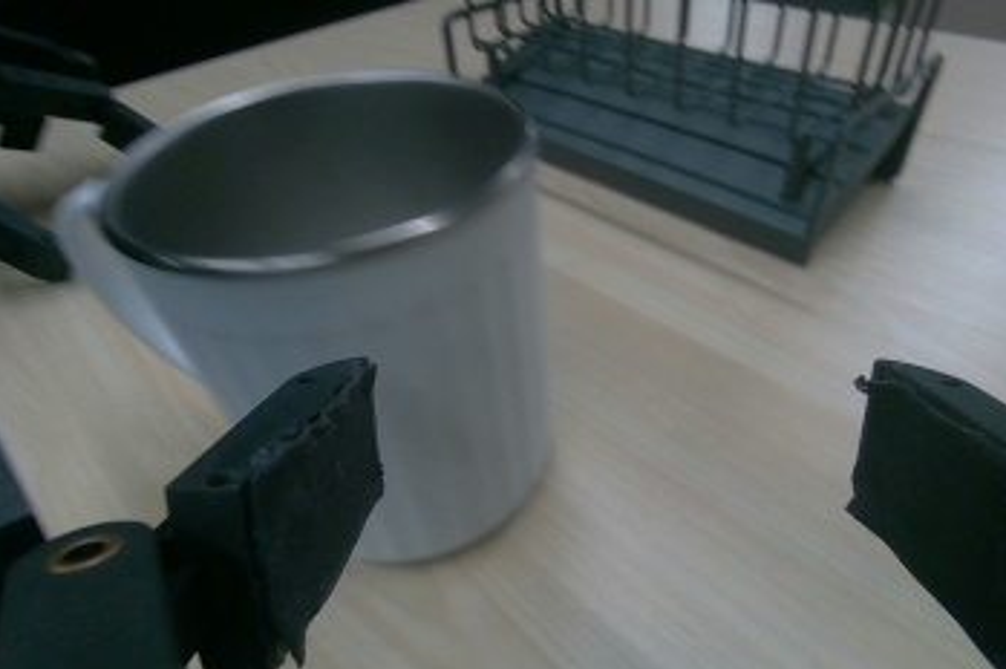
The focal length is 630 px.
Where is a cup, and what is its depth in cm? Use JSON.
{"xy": [269, 278], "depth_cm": 10.6}
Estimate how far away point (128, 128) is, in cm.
32.9
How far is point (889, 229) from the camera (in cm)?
28.1
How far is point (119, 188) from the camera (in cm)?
12.7
